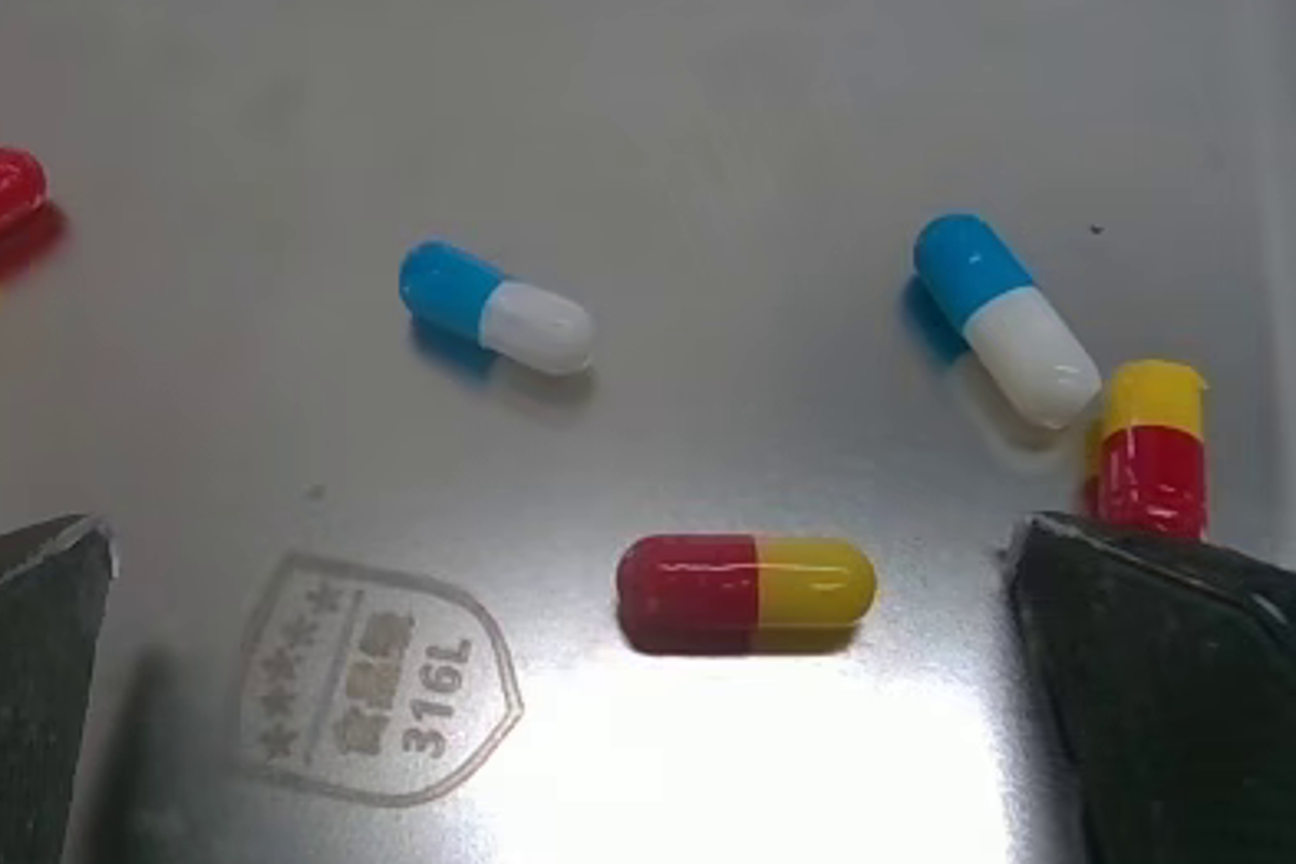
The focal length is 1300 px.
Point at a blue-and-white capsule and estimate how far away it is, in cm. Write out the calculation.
Location: (456, 291)
Opposite edges: (404, 269), (592, 350)
Apparent span = √((592 - 404)² + (350 - 269)²) = 205 px
True span ≈ 1.9 cm
Distance from the camera = focal length · true span / apparent span = 1300 · 1.9 / 205 = 12.0 cm
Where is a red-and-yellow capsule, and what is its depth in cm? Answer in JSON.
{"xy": [1, 186], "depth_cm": 13.2}
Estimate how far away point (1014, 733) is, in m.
0.100
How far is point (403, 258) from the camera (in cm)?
13.3
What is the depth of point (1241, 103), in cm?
12.8
